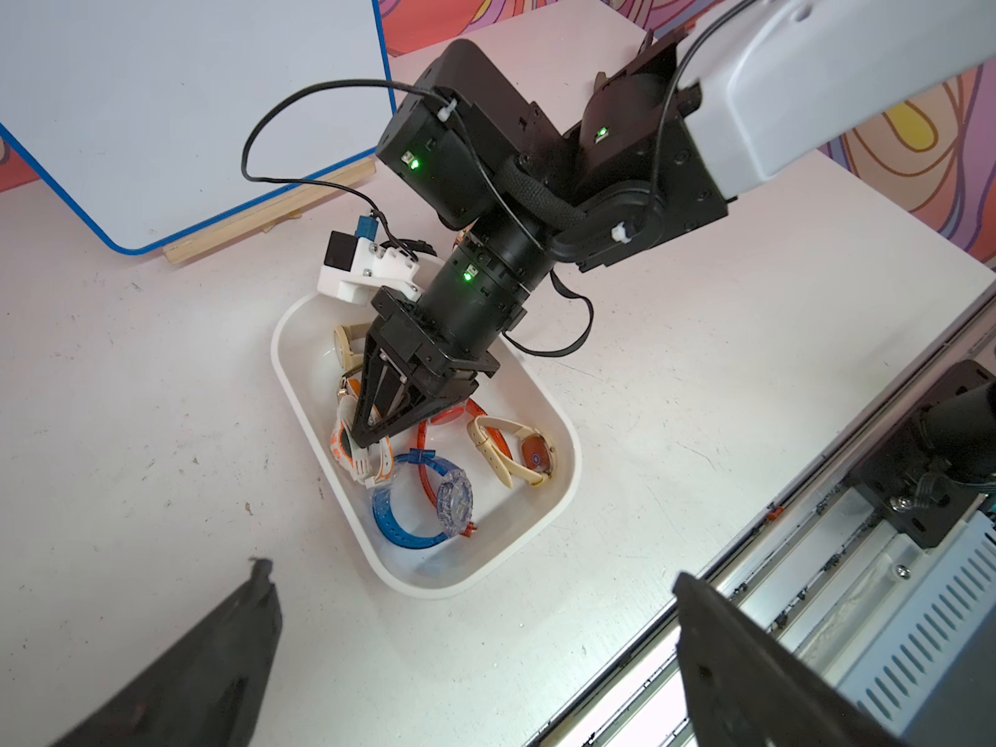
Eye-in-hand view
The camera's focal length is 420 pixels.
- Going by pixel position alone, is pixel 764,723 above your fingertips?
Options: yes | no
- no
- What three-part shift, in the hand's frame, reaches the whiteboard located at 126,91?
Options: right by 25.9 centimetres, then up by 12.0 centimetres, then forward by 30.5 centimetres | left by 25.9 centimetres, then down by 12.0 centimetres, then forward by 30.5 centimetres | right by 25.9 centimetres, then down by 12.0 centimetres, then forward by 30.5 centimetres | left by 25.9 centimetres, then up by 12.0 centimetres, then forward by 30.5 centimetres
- left by 25.9 centimetres, then up by 12.0 centimetres, then forward by 30.5 centimetres
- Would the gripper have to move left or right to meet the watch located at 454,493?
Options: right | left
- left
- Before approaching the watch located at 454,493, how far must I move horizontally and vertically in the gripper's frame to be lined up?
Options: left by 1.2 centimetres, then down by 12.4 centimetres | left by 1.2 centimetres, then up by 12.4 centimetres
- left by 1.2 centimetres, then down by 12.4 centimetres
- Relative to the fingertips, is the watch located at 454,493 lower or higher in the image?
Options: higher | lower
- higher
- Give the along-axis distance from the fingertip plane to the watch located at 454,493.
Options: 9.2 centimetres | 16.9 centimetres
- 16.9 centimetres
